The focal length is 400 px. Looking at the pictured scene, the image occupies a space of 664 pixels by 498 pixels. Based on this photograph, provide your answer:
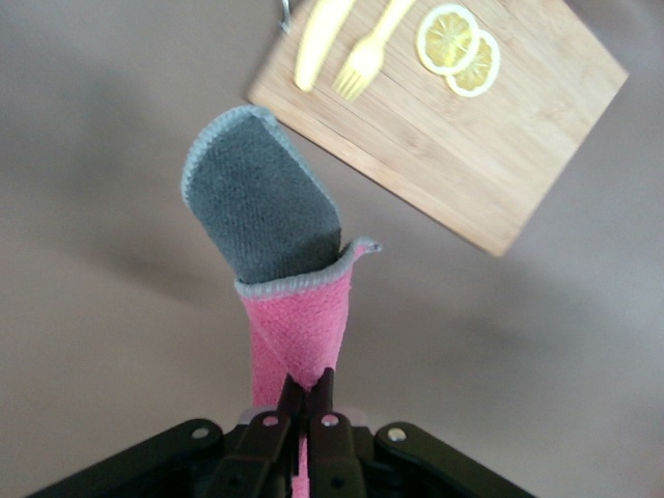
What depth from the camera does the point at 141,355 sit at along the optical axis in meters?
0.41

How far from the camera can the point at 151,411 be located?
439 millimetres

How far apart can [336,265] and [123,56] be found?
300 mm

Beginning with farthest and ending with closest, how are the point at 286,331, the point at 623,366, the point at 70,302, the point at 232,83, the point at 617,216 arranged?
the point at 623,366, the point at 617,216, the point at 70,302, the point at 232,83, the point at 286,331

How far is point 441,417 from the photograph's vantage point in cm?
55.3

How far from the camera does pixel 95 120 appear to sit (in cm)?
33.3

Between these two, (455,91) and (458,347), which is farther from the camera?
(458,347)

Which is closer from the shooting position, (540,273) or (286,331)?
(286,331)

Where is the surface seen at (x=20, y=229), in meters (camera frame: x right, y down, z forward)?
(-0.273, -0.021, 0.346)

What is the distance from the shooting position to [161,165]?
0.36 meters

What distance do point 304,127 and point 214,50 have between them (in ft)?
0.32

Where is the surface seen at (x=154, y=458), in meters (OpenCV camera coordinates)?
(-0.045, 0.051, 0.099)

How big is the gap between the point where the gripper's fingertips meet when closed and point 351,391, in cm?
35.6

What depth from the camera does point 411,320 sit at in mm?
487

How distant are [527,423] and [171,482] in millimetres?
625

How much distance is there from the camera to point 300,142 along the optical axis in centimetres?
38.3

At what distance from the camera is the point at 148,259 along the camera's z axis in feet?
1.26

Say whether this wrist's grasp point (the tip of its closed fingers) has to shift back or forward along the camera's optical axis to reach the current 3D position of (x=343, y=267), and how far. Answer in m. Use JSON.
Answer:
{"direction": "back", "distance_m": 0.026}

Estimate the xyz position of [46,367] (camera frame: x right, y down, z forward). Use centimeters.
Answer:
(-28.5, 11.3, 39.3)

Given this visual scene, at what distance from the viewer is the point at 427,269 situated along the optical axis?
1.534 ft

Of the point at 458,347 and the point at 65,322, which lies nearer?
the point at 65,322

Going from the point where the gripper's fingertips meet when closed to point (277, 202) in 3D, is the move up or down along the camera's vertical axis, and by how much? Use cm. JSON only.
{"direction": "up", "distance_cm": 8.0}

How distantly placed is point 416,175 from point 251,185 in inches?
11.97

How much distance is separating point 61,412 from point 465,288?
1.523 ft

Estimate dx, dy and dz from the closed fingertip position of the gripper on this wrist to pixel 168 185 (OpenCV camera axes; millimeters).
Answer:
(-141, -124, 200)

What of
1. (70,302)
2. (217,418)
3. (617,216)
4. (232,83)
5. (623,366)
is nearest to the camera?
(232,83)

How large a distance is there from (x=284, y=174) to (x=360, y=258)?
0.31m
